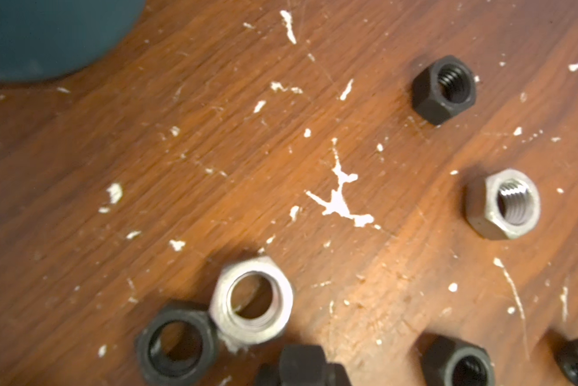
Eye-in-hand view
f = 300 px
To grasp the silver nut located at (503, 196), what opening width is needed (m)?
0.028 m.

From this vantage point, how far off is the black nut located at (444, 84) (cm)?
12.0 cm.

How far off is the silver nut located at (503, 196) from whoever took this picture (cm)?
12.1 cm.

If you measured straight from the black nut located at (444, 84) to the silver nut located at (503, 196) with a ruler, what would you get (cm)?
4.8 cm.

